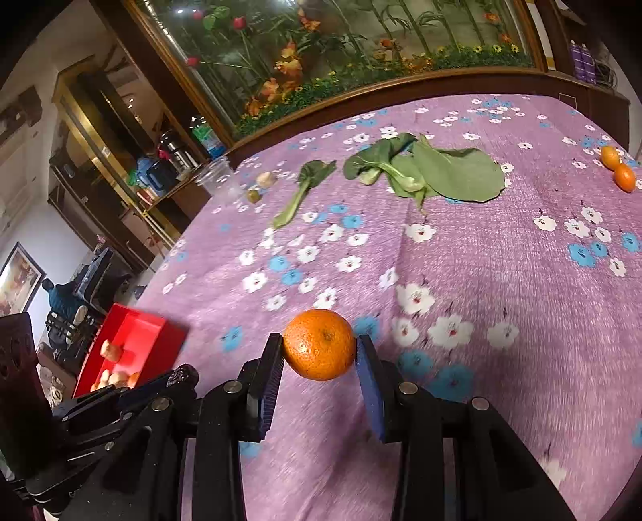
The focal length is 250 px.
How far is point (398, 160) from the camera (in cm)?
25.8
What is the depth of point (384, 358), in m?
0.14
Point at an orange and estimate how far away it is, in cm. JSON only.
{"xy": [319, 342], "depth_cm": 10.8}
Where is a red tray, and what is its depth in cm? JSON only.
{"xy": [139, 340], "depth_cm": 28.4}
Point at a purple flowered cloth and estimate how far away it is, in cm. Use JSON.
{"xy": [511, 299], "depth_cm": 12.1}
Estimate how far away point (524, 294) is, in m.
0.12
